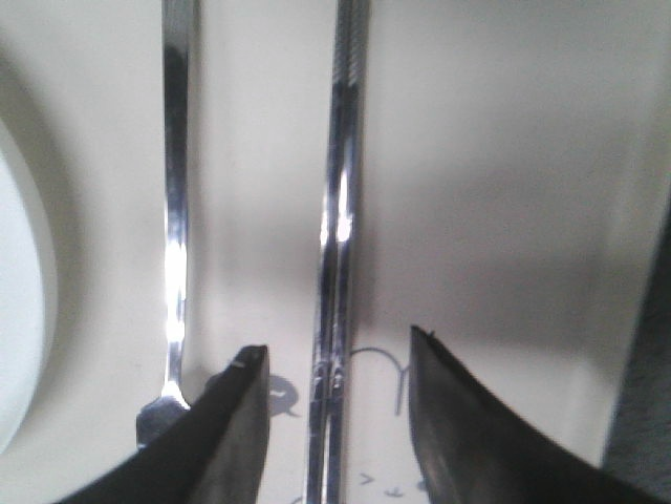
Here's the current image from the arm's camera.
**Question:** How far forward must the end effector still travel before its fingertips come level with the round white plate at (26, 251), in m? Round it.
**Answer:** 0.05 m

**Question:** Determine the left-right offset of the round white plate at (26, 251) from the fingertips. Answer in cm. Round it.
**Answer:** 10 cm left

